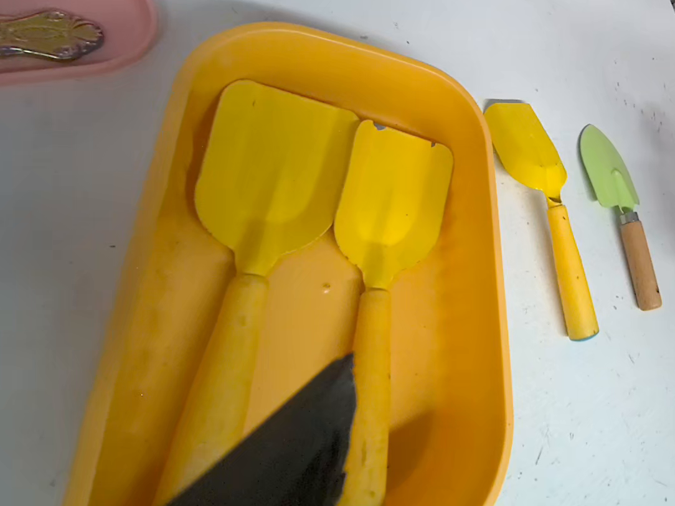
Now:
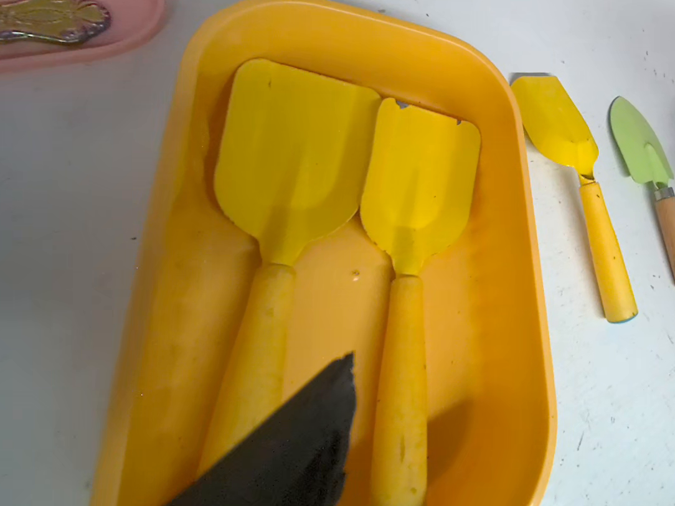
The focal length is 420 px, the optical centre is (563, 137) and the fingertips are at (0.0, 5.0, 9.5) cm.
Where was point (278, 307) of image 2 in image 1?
[250, 316]
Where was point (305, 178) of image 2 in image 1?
[282, 193]
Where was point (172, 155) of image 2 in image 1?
[157, 168]
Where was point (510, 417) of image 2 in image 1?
[469, 429]
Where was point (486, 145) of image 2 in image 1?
[458, 167]
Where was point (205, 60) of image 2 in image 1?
[196, 80]
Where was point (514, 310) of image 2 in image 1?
[477, 323]
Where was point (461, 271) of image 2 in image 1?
[428, 287]
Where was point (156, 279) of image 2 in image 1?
[138, 285]
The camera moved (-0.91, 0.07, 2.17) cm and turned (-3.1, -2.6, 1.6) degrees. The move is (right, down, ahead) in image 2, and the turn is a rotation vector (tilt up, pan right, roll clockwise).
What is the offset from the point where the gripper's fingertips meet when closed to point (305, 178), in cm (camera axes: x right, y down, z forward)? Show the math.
Same point in image 1: (282, 193)
Lens distortion: small
With the camera's turn undone = (282, 193) rotated by (3.1, 2.6, -1.6) degrees = (312, 176)
Parallax in x = 312 - 305 = 7 px, too small to triangulate
Depth ≈ 22.7 cm
Right of the camera = (x - centre x) · depth / focal length = (305 - 563) · 22.7 / 420 = -13.9 cm
Down from the camera = (y - centre y) · depth / focal length = (178 - 137) · 22.7 / 420 = 2.2 cm
From the fingertips = (right, down, depth) - fingertips = (-13.9, 2.2, 22.7) - (0.0, 5.0, 9.5) = (-13.9, -2.8, 13.2) cm
Between the fingers? no
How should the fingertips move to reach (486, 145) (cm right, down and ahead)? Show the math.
Same point in image 1: (458, 167)
Lens distortion: small
With the camera's turn undone = (458, 167) rotated by (3.1, 2.6, -1.6) degrees = (479, 147)
Parallax in x = 479 - 486 = -7 px, too small to triangulate
Depth ≈ 28.3 cm
Right of the camera = (x - centre x) · depth / focal length = (486 - 563) · 28.3 / 420 = -5.2 cm
Down from the camera = (y - centre y) · depth / focal length = (145 - 137) · 28.3 / 420 = 0.5 cm
From the fingertips = (right, down, depth) - fingertips = (-5.2, 0.5, 28.3) - (0.0, 5.0, 9.5) = (-5.2, -4.5, 18.8) cm
Between the fingers? no
